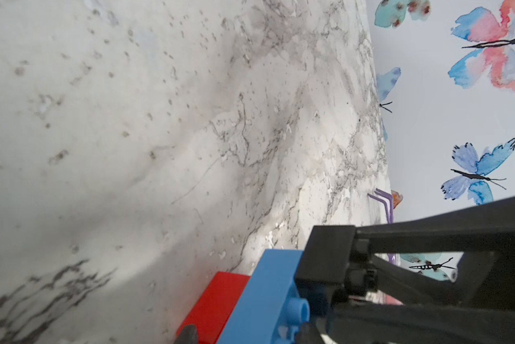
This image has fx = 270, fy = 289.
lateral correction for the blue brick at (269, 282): right
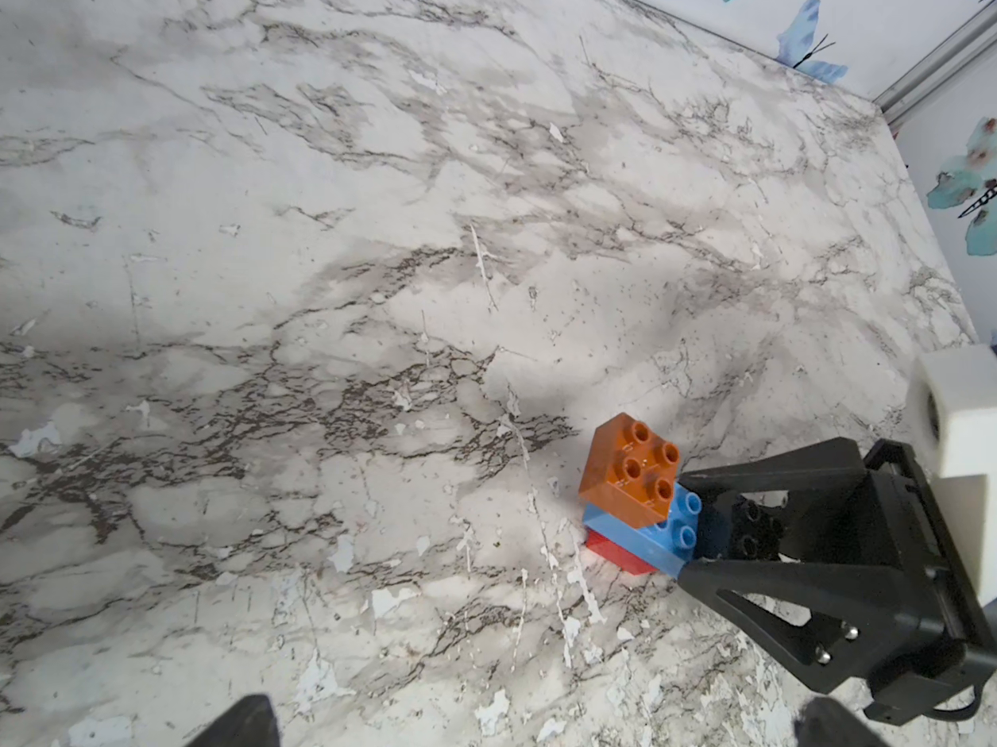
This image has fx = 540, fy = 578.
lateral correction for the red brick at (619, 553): right
